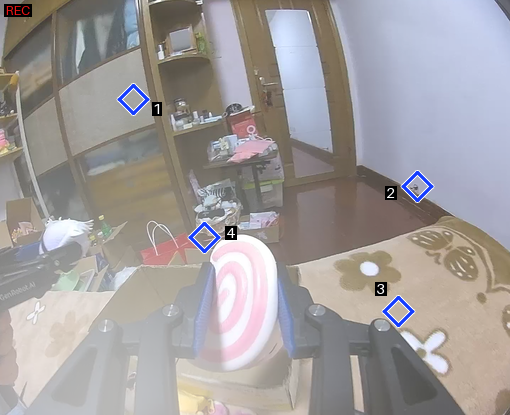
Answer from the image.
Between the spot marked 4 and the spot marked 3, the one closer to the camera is the spot marked 3.
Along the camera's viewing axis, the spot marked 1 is 957 mm out.
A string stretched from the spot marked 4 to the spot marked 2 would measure 1471 mm.
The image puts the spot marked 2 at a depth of 1236 mm.
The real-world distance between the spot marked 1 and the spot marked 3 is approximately 1343 mm.
